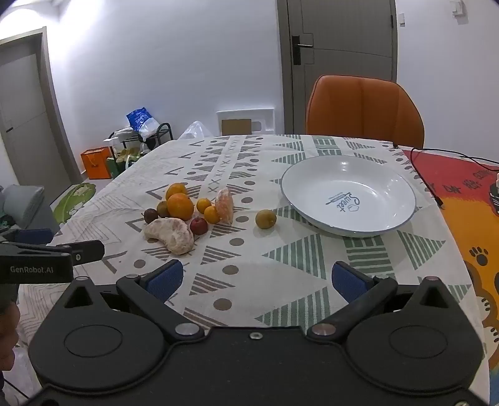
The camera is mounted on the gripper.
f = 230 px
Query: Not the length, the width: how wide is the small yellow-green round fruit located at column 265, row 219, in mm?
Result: ~28 millimeters.
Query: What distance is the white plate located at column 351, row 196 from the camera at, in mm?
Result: ~352 millimeters.
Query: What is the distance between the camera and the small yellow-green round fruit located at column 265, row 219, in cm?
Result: ~30.7 centimeters.
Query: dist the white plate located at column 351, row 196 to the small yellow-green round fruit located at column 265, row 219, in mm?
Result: ~149 millimeters.
